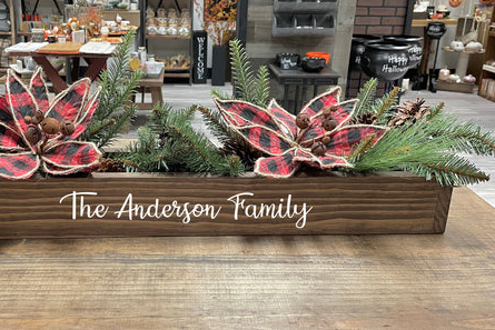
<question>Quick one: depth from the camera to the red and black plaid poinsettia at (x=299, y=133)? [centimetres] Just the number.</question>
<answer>105.3</answer>
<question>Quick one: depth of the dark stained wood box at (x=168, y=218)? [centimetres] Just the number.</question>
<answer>103.0</answer>
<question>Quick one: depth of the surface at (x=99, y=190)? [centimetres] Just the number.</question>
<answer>99.9</answer>
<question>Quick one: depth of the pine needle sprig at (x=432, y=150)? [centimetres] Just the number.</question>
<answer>100.3</answer>
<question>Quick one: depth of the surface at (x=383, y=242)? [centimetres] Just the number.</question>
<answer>103.8</answer>
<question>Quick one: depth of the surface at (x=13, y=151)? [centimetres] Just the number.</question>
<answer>101.6</answer>
